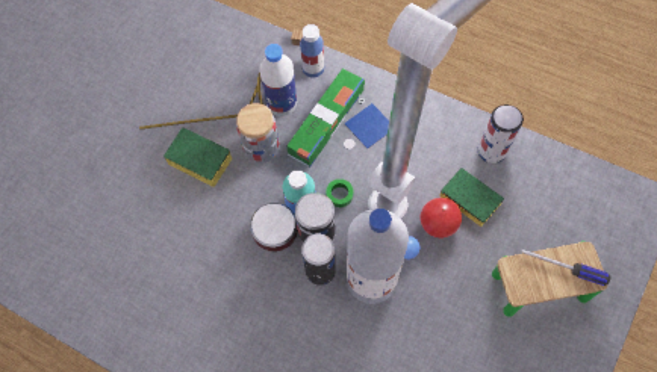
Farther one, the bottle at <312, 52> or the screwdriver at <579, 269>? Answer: bottle
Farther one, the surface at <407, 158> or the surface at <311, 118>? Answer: surface at <311, 118>
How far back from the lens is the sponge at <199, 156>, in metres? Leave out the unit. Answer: 1.29
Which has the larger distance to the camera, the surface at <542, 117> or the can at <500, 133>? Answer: surface at <542, 117>
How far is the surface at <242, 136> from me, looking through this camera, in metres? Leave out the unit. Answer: 1.24
